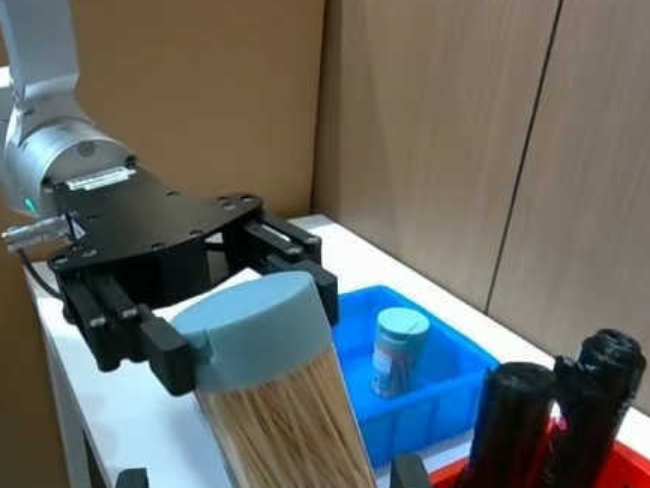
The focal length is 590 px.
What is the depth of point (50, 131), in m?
0.306
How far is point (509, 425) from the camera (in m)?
0.348
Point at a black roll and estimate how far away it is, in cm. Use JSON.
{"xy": [518, 389], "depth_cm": 34.1}
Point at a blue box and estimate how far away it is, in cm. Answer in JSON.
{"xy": [431, 413], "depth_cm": 50.4}
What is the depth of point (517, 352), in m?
0.665
